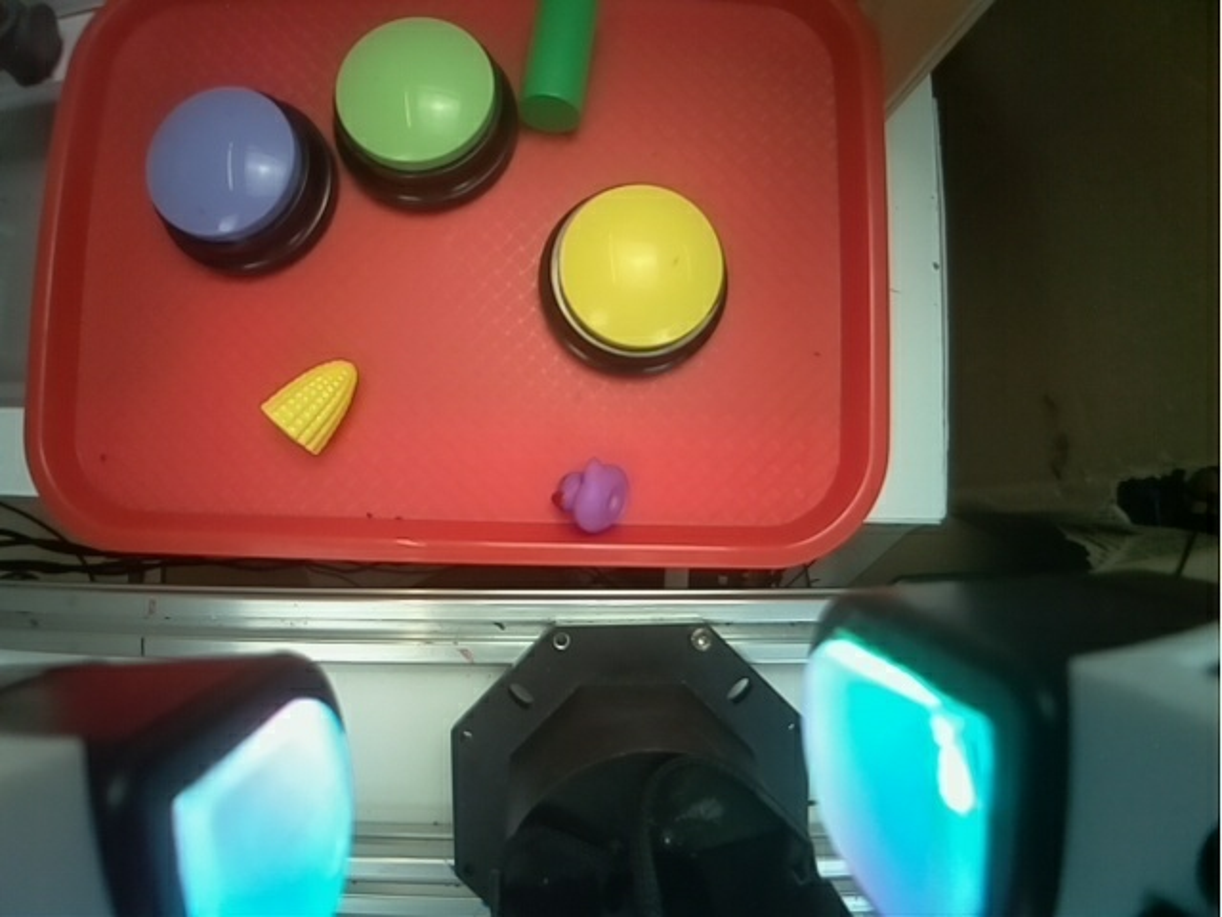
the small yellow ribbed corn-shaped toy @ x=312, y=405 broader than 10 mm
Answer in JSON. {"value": true}
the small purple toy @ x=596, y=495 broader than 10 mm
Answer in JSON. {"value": true}
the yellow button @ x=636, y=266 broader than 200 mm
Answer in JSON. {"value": false}
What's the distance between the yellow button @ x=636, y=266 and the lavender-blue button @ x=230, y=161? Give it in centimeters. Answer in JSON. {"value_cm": 18.2}
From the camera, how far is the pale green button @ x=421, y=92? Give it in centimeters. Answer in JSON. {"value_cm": 26.1}
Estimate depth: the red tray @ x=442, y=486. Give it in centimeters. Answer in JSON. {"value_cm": 29.1}
